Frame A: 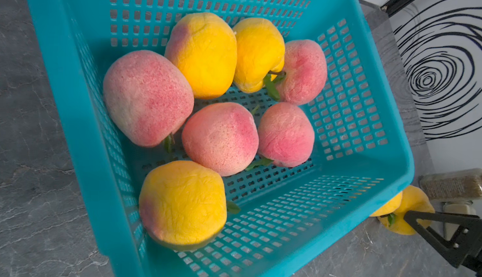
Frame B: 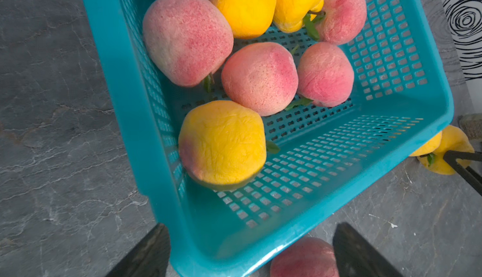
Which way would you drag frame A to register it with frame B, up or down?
Up.
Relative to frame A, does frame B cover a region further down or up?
Down.
